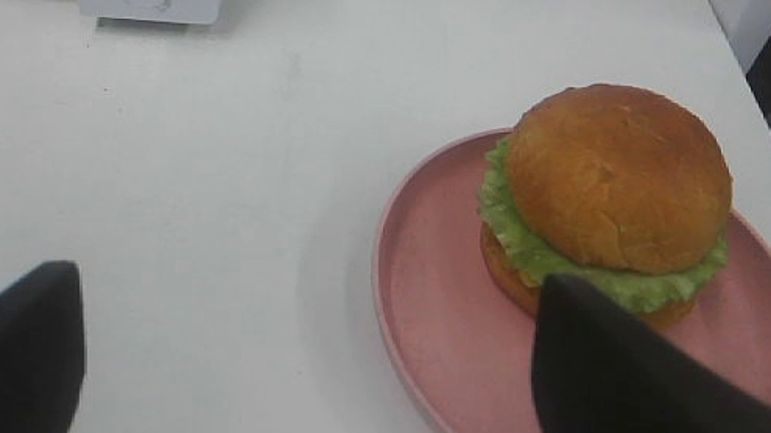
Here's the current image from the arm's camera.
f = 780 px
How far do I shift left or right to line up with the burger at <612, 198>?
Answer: 12.9 cm to the right
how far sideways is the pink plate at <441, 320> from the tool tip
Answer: 6.5 cm to the right
